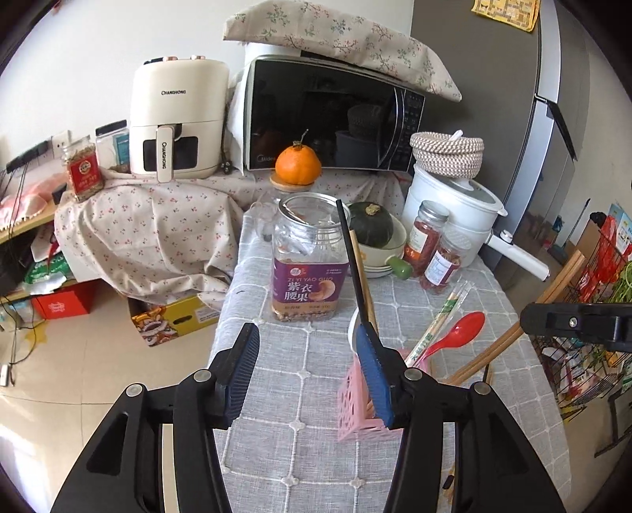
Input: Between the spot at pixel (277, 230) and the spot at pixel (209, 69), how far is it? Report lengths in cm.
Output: about 41.4 cm
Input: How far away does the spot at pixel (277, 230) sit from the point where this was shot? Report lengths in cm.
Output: about 27.8 cm
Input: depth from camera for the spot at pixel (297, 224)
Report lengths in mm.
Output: about 260 mm
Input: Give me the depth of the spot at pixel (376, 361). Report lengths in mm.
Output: about 85 mm
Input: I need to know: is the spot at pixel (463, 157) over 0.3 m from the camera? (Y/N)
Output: Y
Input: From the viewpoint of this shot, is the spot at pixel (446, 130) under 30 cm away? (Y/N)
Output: N
